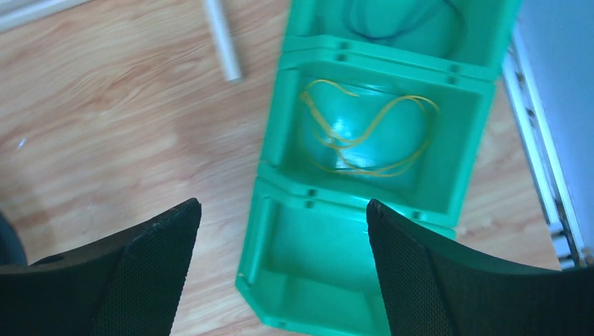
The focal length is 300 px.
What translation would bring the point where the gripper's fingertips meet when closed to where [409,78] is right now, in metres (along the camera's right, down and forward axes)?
(0.098, -0.089, 0.090)

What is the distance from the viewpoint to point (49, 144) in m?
0.34

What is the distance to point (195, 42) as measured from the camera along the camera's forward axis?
32.2 cm

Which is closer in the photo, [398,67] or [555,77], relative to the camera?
[398,67]

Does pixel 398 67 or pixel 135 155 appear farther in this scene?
pixel 135 155

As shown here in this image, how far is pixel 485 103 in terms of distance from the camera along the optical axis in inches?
9.25

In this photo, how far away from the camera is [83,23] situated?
32.7 cm

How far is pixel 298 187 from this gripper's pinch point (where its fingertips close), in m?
0.10

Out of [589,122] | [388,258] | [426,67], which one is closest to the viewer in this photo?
[388,258]

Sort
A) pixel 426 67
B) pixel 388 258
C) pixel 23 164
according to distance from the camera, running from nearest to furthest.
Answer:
pixel 388 258 → pixel 426 67 → pixel 23 164

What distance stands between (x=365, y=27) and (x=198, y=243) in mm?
298

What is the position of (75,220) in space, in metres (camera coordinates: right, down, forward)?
(-0.259, 0.064, 0.352)

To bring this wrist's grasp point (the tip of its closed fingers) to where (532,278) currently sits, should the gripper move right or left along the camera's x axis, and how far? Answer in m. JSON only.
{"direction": "right", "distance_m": 0.042}

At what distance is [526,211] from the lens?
321 mm

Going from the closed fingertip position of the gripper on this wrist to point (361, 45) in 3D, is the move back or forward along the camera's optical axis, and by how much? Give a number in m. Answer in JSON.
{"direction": "forward", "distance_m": 0.089}

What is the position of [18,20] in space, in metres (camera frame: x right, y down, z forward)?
(-0.298, -0.157, 0.323)

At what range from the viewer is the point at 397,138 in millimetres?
318

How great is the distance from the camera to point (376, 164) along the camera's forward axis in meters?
0.32

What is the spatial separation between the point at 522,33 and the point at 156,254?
1.309ft

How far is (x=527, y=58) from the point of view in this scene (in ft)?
1.06

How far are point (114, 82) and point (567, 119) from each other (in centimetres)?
48.9

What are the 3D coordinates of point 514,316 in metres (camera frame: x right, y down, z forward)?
(0.040, 0.027, 0.053)

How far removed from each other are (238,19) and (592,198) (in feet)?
1.41

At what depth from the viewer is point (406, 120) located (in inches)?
12.39

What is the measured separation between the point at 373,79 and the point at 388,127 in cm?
6.4

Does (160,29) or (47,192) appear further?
(47,192)
